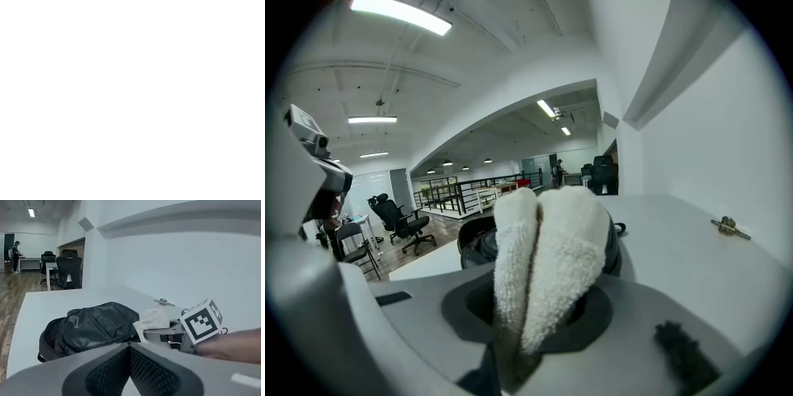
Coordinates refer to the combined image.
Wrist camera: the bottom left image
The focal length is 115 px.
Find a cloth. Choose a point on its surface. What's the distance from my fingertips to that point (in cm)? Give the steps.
Where the fingertips would meet: pixel (137, 341), depth ≈ 11.0 cm
Cloth: pixel (154, 320), depth ≈ 30.2 cm
Ahead = object depth − fingertip depth = 30.2 − 11.0 = 19.2 cm
Right of the fingertips ≈ 5.9 cm
Down from the fingertips ≈ 3.3 cm
Total distance = √(ahead² + right² + down²) = √(19.2² + 5.9² + 3.3²) = 20.4 cm
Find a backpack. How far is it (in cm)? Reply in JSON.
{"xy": [90, 328], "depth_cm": 38.0}
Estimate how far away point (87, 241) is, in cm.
177.6
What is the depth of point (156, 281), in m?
1.029
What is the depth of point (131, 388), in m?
0.243
